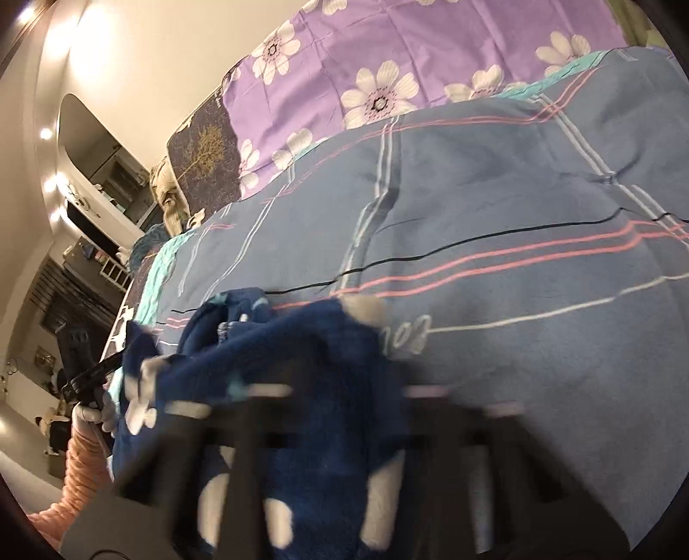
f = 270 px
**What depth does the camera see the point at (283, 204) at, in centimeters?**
around 51.6 centimeters

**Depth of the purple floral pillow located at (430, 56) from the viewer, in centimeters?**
around 48.4 centimeters

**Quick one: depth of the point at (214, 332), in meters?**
around 0.272 meters

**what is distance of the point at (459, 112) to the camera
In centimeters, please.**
around 36.2 centimeters

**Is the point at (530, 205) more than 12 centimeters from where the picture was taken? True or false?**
true

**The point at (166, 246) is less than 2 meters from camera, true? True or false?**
true

